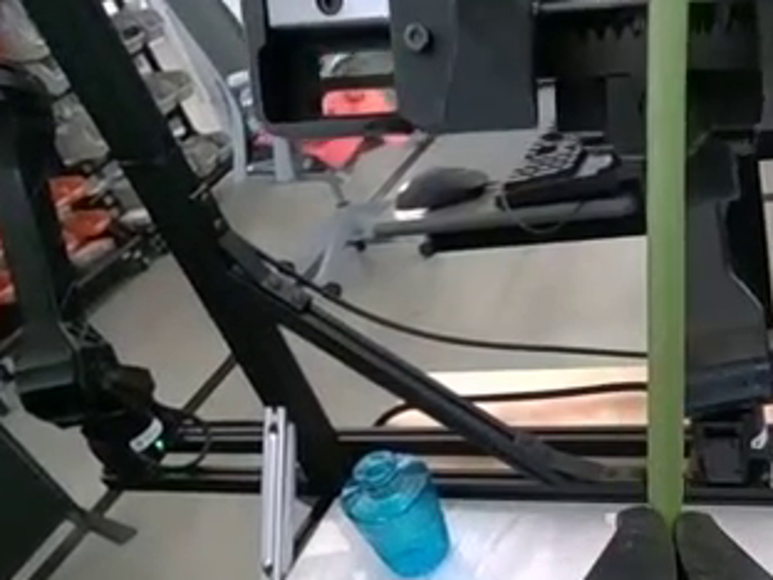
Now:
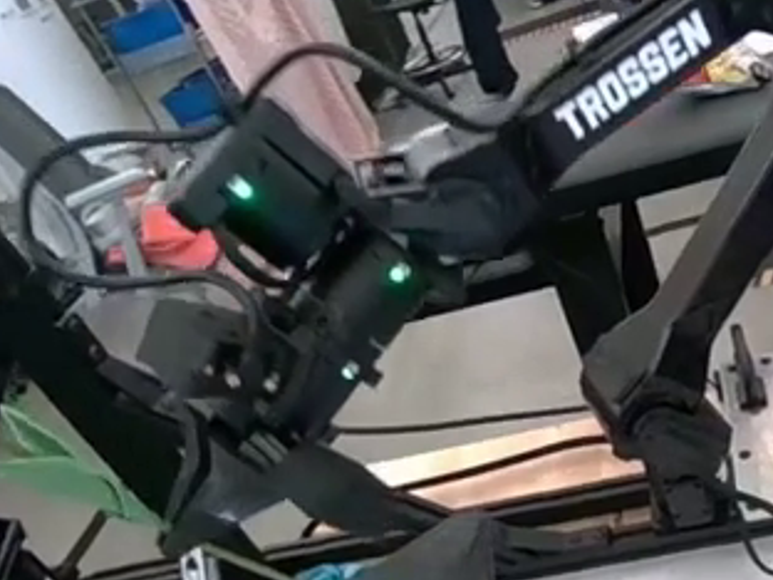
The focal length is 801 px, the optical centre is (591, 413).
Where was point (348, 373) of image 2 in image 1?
moved
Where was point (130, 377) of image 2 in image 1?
[246, 253]
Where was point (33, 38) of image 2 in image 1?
out of view
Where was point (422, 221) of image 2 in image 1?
moved
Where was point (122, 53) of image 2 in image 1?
out of view
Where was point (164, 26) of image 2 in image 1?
out of view
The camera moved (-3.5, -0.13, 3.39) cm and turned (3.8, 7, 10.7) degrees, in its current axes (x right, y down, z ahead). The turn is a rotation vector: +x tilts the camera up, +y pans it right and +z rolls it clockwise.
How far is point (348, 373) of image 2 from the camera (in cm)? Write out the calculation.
In image 1: it moved, so can't triangulate
Depth ≈ 42.2 cm
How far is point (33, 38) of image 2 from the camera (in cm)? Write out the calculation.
In image 1: out of view, so can't triangulate
Depth ≈ 351.5 cm
